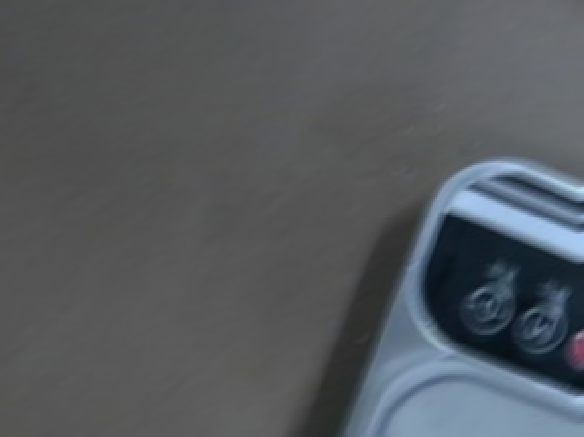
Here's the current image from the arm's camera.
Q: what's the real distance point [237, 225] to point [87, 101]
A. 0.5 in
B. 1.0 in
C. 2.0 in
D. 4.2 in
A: C
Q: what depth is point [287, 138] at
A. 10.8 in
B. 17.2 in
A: A
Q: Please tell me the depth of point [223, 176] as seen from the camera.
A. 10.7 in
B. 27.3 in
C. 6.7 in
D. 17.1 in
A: A
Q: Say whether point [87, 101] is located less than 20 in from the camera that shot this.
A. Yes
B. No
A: A
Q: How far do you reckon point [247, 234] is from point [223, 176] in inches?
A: 0.7 in.
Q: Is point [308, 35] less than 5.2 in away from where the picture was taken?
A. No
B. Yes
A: A
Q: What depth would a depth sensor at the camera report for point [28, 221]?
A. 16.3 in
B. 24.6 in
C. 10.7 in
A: C
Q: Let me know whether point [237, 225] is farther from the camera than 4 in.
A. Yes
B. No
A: A
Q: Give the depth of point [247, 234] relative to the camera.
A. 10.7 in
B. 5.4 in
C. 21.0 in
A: A
